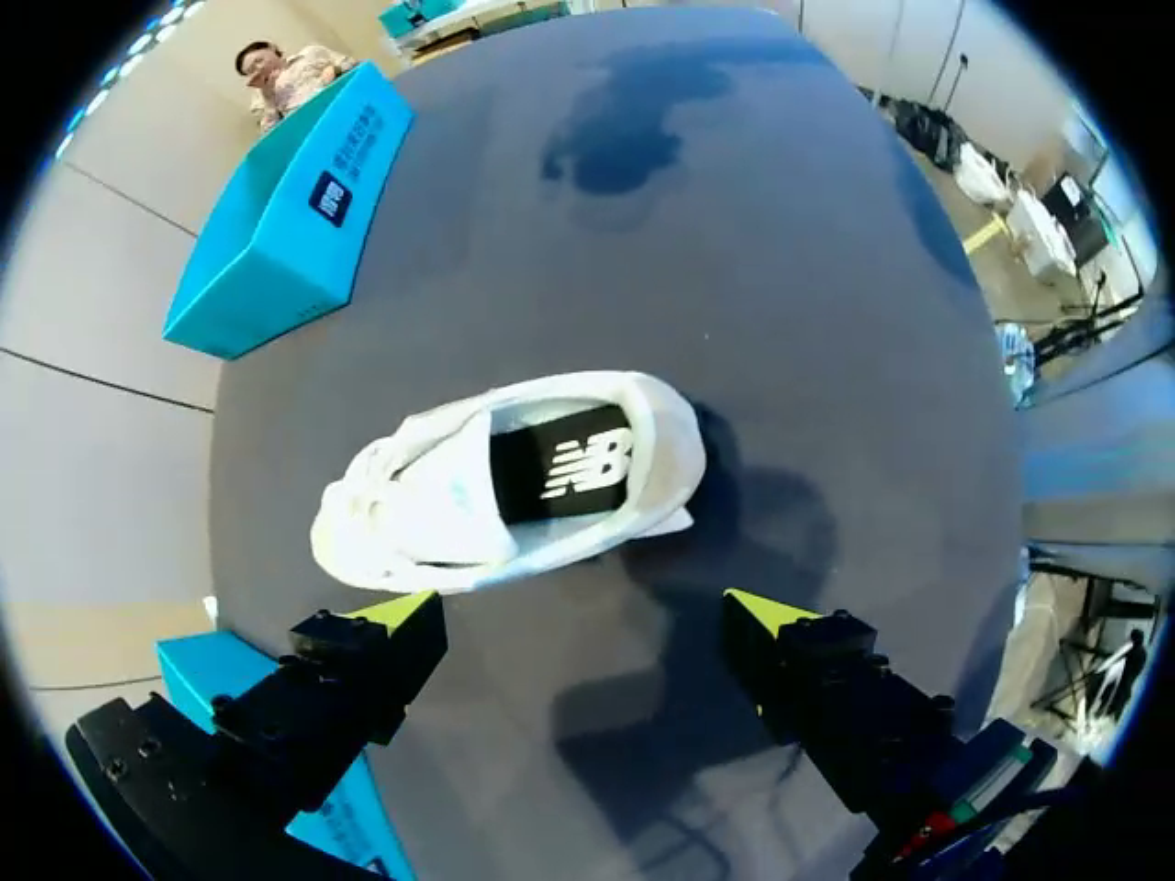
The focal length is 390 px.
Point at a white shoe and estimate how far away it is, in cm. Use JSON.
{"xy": [516, 481], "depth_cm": 22.7}
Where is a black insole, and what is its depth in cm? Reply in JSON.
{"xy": [570, 459], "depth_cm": 21.9}
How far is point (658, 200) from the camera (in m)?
0.275
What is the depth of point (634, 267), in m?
0.271
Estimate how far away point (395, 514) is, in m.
0.184
